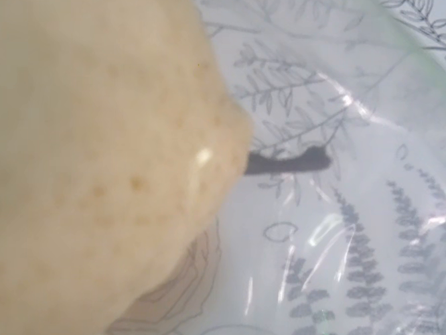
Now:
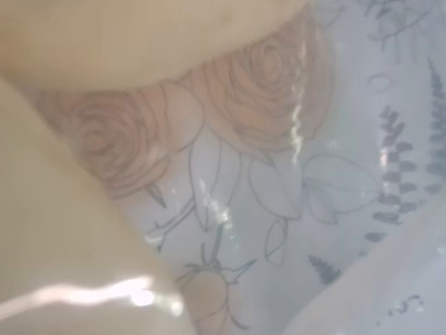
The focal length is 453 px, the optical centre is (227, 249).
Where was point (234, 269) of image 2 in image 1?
out of view
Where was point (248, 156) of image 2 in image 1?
out of view
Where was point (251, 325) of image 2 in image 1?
out of view
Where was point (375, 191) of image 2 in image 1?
out of view
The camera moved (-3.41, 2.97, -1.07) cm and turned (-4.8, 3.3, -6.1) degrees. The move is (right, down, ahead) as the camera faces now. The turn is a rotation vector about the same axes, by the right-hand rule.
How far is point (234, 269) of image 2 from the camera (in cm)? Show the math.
In image 1: out of view, so can't triangulate
Depth by eye ≈ 10.3 cm
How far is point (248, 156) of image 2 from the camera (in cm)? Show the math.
In image 1: out of view, so can't triangulate
Depth by eye ≈ 10.5 cm
